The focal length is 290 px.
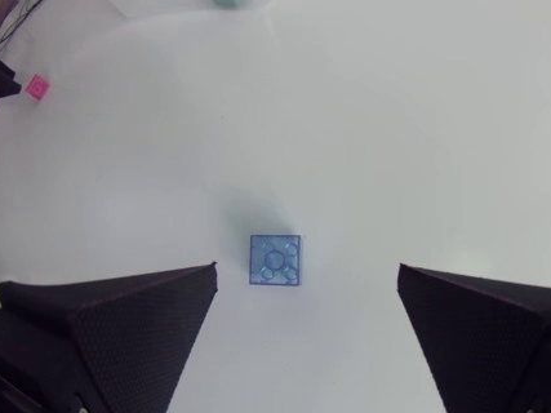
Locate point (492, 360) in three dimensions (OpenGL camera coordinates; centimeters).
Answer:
(4.6, -3.5, -4.4)

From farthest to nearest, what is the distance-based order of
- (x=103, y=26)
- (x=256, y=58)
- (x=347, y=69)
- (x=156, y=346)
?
(x=103, y=26)
(x=256, y=58)
(x=347, y=69)
(x=156, y=346)

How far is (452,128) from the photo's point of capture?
197 mm

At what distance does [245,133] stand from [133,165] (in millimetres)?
110

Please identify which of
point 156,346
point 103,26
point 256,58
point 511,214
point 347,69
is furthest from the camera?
point 103,26

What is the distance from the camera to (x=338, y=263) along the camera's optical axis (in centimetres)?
19.3

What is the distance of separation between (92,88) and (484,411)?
41.9 cm

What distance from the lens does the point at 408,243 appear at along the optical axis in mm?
186

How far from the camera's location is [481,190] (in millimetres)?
182

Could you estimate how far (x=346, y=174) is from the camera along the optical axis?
0.206 metres

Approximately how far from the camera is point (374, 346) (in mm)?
174

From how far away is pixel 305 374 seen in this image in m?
0.179

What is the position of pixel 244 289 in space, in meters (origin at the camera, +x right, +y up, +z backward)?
(-0.023, -0.058, -0.201)

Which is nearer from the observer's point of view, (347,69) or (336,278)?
(336,278)

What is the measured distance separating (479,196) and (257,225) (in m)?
0.168

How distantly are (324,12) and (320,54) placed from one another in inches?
2.52

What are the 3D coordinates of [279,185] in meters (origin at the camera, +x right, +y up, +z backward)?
(0.003, 0.015, -0.214)

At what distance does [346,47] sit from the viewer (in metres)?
0.232

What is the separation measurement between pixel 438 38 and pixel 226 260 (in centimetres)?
27.8

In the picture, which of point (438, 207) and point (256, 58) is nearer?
point (438, 207)

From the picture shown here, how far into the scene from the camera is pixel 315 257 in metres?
0.197

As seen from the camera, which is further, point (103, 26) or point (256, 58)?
point (103, 26)

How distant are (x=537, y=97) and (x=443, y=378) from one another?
0.935ft
